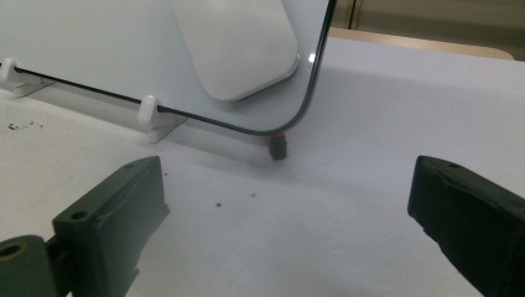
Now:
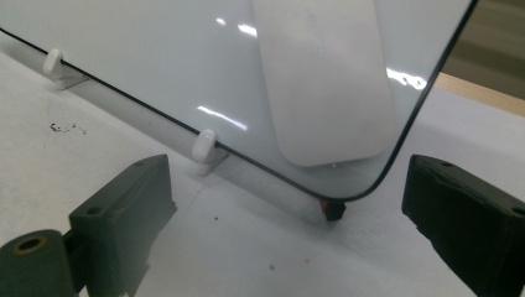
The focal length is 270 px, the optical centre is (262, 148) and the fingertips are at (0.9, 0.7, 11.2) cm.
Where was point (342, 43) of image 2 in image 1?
out of view
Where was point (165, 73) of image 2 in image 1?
[107, 56]
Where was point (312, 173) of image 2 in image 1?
[245, 113]
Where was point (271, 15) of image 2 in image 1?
out of view
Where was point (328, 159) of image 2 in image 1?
[248, 85]
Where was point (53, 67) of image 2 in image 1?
[8, 75]
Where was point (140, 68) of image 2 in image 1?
[85, 57]
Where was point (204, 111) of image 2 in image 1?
[146, 82]
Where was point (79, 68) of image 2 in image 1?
[32, 71]
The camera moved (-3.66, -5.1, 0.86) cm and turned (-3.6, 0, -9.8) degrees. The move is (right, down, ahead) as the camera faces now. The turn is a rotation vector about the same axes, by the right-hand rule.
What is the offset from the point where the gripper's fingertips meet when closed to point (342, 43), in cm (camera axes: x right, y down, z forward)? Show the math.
Same point in image 1: out of view, so can't triangulate
Depth by eye ≈ 14.4 cm
Right of the camera = (x - centre x) · depth / focal length = (342 - 262) · 14.4 / 270 = 4.3 cm
Down from the camera = (y - centre y) · depth / focal length = (43 - 148) · 14.4 / 270 = -5.6 cm
Offset = (right, down, depth) - fingertips = (4.3, -5.6, 14.4) - (0.9, 0.7, 11.2) = (3.4, -6.3, 3.2) cm
Between the fingers? no
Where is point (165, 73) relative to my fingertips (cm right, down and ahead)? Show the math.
Same point in image 1: (107, 56)
Lens distortion: small
With the camera's turn undone = (107, 56) rotated by (3.6, 0, 9.8) degrees = (123, 11)
Shift in y = 11 - 73 = -62 px
Pixels from centre = 11 - 148 = -137 px
Depth = (focal length · move down - pixels from centre · move ahead) / shift = (270 · (-5.1) - (-137) · 0.86) / (-62) = (-1377 - (-117.82)) / (-62) = -1259.18 / (-62) = 20.3 cm
Right of the camera = (x - centre x) · depth / focal length = (165 - 262) · 20.3 / 270 = -7.3 cm
Down from the camera = (y - centre y) · depth / focal length = (73 - 148) · 20.3 / 270 = -5.6 cm
Offset = (right, down, depth) - fingertips = (-7.3, -5.6, 20.3) - (0.9, 0.7, 11.2) = (-8.2, -6.3, 9.1) cm
Between the fingers? no
